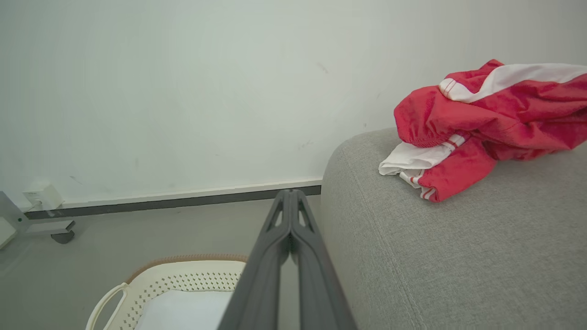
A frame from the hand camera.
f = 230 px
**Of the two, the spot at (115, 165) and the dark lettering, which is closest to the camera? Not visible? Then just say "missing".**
missing

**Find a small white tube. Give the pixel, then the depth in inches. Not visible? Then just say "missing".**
missing

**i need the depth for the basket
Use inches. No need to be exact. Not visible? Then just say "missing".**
approximately 20 inches

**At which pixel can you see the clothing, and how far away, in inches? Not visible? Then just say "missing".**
(485, 119), 9 inches

